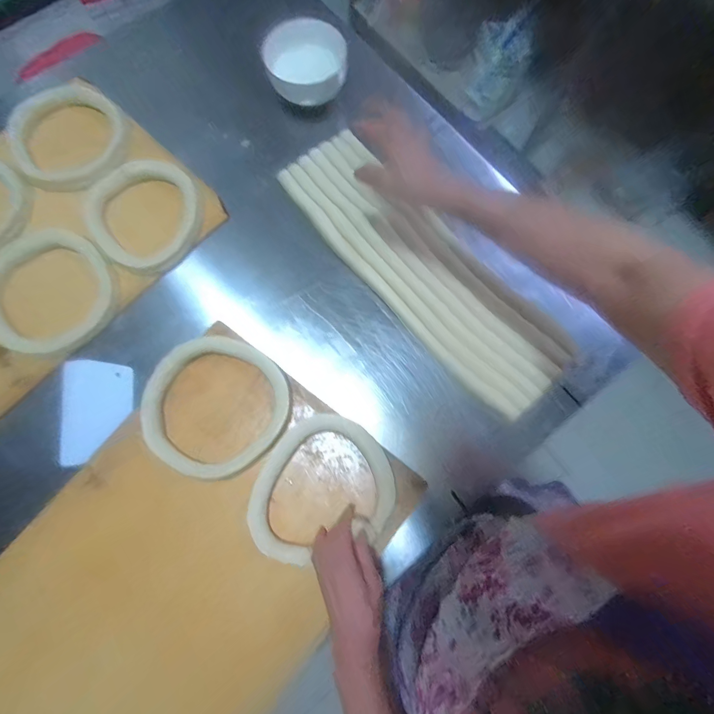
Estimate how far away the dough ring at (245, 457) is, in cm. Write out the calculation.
Opposite edges: (138, 408), (290, 408)
Real size ≈ 23.3 cm
Size in the image = 290 − 138 = 152 px
Focal length ≈ 370 px
Depth = focal length × real size ÷ size in the image = 370 × 23.3 ÷ 152 = 56.7 cm
